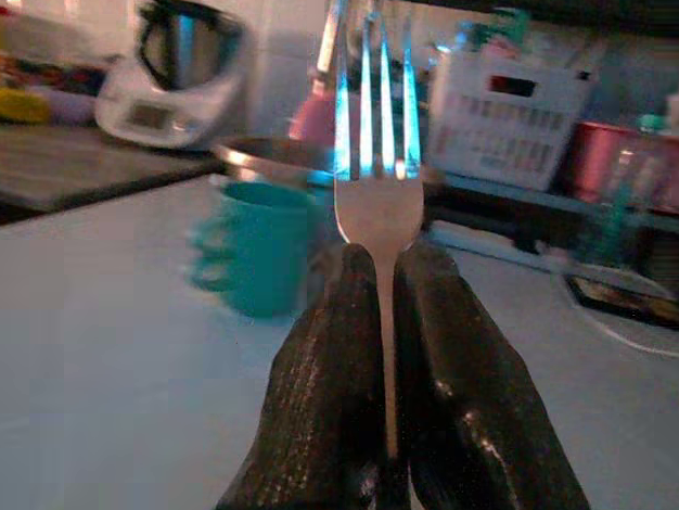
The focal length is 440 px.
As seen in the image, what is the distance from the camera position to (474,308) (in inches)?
2.75

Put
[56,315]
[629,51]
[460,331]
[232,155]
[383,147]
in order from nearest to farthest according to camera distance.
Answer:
[460,331] < [383,147] < [56,315] < [232,155] < [629,51]

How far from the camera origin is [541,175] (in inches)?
26.40

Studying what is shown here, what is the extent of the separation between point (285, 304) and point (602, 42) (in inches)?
33.57

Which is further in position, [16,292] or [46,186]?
[46,186]

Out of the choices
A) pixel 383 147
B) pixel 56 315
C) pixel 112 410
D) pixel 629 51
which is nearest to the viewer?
pixel 383 147

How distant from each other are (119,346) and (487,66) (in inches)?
23.81

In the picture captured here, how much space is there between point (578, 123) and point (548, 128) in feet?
0.205

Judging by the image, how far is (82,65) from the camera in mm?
1102

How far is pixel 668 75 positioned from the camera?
83.6 centimetres

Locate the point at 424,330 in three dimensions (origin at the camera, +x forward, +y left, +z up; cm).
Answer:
(6.6, -1.3, -1.1)

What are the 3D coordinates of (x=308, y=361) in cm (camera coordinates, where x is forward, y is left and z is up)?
(6.2, 0.4, -1.5)

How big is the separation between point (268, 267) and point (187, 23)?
28.82 inches

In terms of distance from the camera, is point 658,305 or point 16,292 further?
point 658,305

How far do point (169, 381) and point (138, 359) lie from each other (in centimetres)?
2.9

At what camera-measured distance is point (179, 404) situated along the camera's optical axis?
239 mm

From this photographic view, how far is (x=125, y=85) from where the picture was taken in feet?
3.030

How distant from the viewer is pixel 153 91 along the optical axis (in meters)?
0.918

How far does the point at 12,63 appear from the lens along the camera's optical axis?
103.0 cm

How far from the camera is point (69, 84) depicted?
3.510 feet

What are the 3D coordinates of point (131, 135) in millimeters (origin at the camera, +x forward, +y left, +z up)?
(891, 423, 244)

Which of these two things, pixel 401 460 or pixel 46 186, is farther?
pixel 46 186

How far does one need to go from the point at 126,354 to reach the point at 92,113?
0.976 meters
